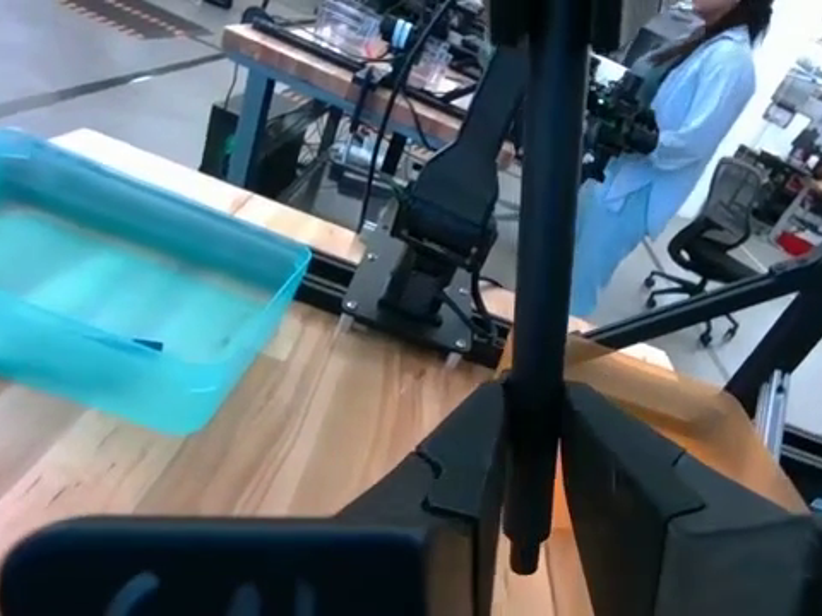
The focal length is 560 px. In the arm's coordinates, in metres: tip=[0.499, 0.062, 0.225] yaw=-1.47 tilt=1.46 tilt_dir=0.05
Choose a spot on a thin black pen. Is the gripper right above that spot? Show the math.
Thin black pen: at (531, 257)
Spot straight below the gripper: (541, 410)
Offset right in the image ~ -0.015 m
Offset up in the image ~ 0.001 m
Image right, in the arm's axes = (cos(yaw), sin(yaw)) = (cos(-1.47), sin(-1.47)) = (0.101, -0.995)
Image up, in the arm's axes = (-sin(yaw), cos(yaw)) = (0.995, 0.101)
Move = offset right * image right + offset up * image up = -0.015 * (0.101, -0.995) + 0.001 * (0.995, 0.101) = (-0.001, 0.015) m
Goal = tip + move = (0.499, 0.062) + (-0.001, 0.015) = (0.498, 0.077) m
Distance to move = sqrt((-0.001)**2 + 0.015**2) = 0.015 m
Lined up (within 0.02 m)? 0.015 < 0.02, so yes
